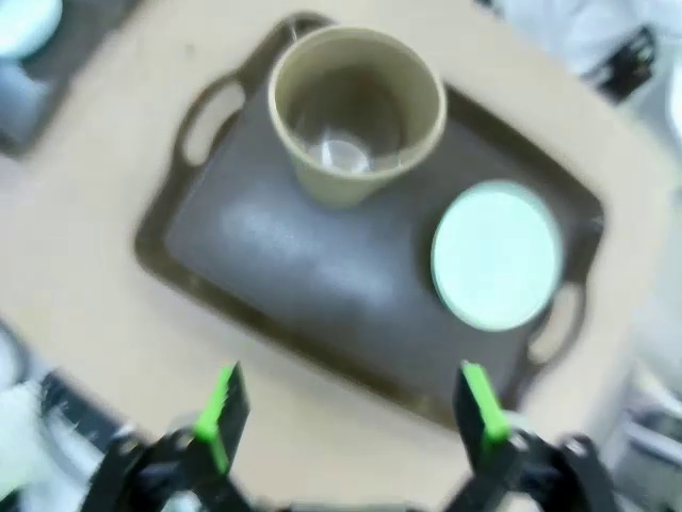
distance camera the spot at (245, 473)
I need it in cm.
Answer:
33.4
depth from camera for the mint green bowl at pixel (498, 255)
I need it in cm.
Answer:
29.4
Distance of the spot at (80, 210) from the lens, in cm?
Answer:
34.0
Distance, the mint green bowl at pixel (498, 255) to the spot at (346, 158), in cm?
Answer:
15.0
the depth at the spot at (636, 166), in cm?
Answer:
32.0
